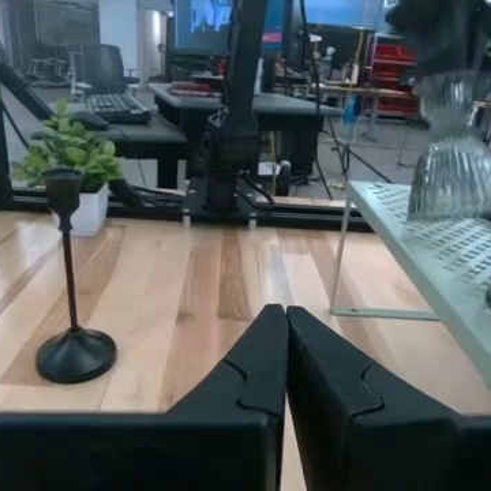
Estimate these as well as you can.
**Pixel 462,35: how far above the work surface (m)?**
0.287

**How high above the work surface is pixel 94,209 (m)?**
0.039

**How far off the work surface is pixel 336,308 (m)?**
0.000

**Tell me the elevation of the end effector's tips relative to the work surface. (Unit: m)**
0.205

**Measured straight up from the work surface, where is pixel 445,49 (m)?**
0.278

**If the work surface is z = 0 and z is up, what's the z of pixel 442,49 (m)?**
0.277

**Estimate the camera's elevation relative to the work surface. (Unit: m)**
0.266

